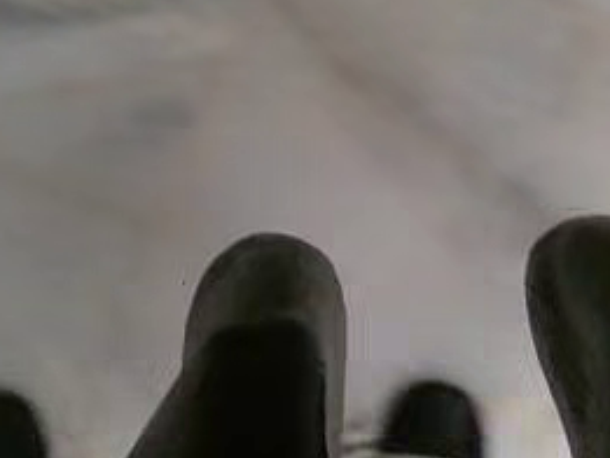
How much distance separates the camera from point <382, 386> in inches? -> The depth of point <382, 386> is 24.6 inches.
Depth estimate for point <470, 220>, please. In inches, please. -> Point <470, 220> appears at a camera distance of 24.5 inches.
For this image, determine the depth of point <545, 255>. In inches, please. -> Point <545, 255> lies at roughly 3.9 inches from the camera.
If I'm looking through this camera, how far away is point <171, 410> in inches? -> Along the camera's viewing axis, point <171, 410> is 2.9 inches out.
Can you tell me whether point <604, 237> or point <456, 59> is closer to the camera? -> Looking at point <604, 237> and point <456, 59>, the camera sits closer to point <604, 237>.
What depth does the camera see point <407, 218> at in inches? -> The distance between the camera and point <407, 218> comes out to 24.7 inches.
